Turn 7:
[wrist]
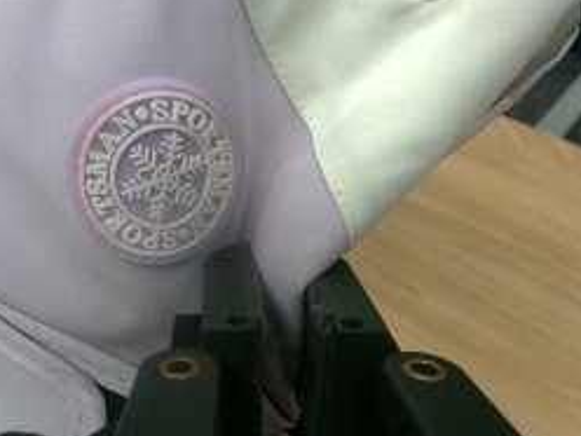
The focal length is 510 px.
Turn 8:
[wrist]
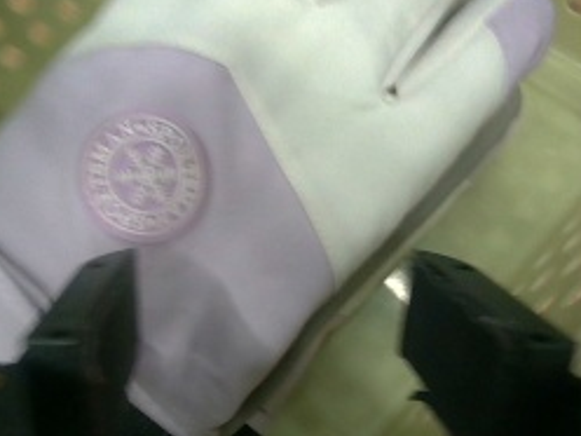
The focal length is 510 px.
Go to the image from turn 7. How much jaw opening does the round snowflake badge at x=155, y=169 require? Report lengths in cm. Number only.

3

